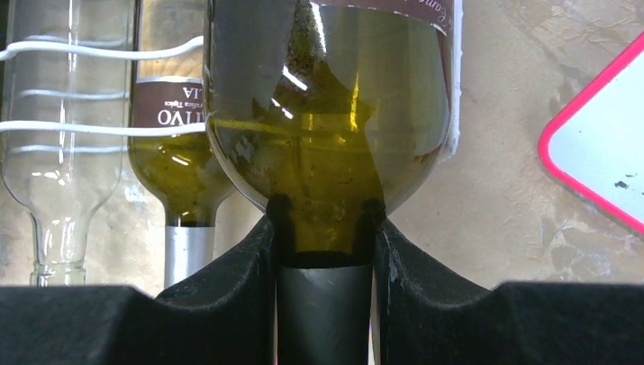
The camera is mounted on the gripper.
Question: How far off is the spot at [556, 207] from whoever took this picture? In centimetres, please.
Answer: 25.5 centimetres.

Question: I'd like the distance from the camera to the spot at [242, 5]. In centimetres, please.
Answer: 10.7 centimetres.

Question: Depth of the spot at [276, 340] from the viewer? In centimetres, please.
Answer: 12.2 centimetres.

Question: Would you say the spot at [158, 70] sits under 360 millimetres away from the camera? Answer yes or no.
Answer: Yes.

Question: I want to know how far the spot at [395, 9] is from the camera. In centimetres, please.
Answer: 10.3 centimetres.

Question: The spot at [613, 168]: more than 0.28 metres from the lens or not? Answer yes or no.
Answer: No.

